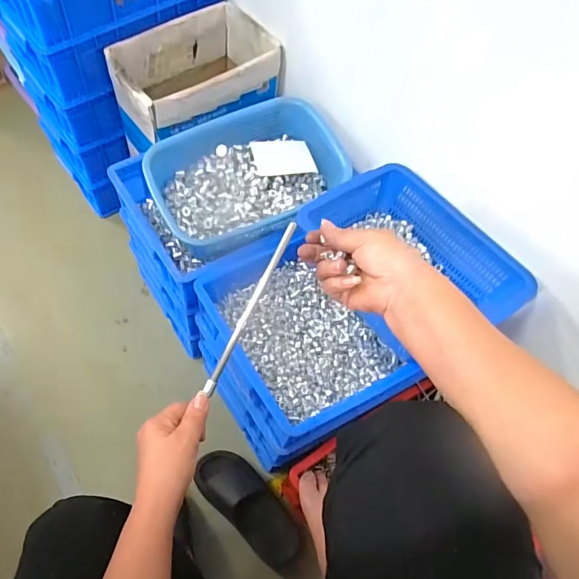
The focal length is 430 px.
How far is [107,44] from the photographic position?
896 millimetres

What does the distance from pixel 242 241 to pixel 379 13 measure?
44.0 cm

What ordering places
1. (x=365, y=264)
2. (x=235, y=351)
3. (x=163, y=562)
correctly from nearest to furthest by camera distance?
(x=163, y=562)
(x=365, y=264)
(x=235, y=351)

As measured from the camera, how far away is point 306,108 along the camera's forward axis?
2.907 feet

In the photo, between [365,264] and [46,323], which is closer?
[365,264]

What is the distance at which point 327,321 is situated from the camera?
747 millimetres

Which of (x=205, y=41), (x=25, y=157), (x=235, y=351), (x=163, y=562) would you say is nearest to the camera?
(x=163, y=562)

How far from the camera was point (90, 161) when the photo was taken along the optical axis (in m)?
1.047

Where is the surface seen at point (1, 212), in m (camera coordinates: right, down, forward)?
(-0.856, -0.224, 1.209)

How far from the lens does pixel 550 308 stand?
72.3cm

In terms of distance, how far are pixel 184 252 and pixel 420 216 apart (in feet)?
1.355

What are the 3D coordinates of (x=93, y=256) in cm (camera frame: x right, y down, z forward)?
(-49.6, -7.8, 104.2)

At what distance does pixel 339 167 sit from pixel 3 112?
1.237 meters

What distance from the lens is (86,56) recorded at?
889 millimetres

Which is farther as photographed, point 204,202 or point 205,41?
point 205,41

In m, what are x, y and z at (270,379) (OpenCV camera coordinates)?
(-0.034, 0.149, 0.680)

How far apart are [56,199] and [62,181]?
0.104 metres

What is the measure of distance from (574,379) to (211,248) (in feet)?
2.014

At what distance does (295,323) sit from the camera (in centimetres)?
75.4

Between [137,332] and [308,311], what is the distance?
0.447m

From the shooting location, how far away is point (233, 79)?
888mm

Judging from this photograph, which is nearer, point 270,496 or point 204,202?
point 270,496

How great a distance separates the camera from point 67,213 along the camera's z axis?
4.657 feet
